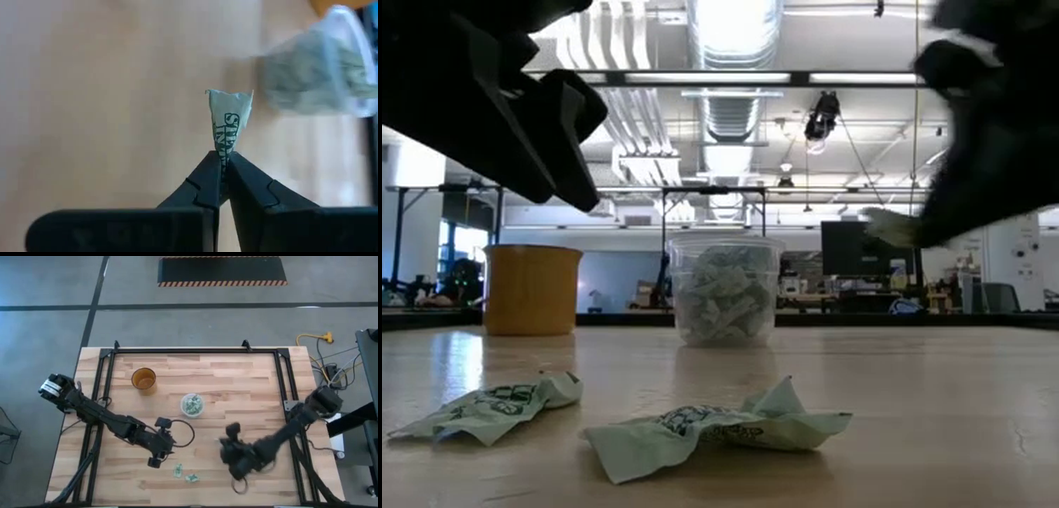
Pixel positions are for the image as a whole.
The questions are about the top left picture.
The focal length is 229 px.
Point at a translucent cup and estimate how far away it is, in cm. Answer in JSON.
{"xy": [320, 63], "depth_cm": 19.2}
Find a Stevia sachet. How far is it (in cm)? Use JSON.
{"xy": [229, 122], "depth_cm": 10.6}
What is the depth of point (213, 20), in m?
0.222
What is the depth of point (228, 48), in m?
0.230
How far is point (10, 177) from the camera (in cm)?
11.1
